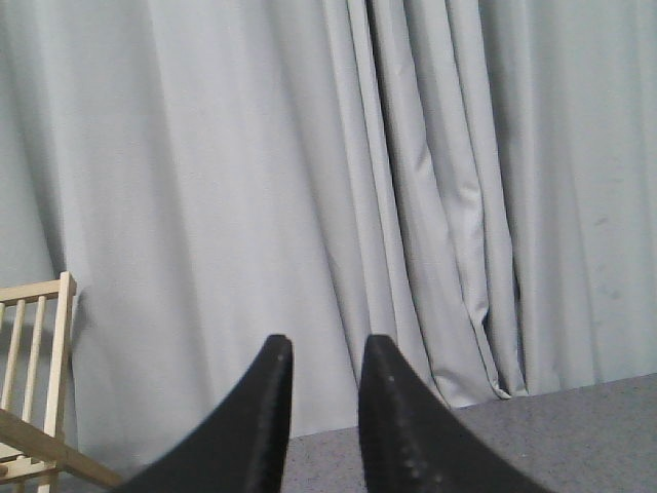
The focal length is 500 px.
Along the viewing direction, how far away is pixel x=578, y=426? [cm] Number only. 63.0
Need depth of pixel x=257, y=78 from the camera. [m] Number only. 0.615
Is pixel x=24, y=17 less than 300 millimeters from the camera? No
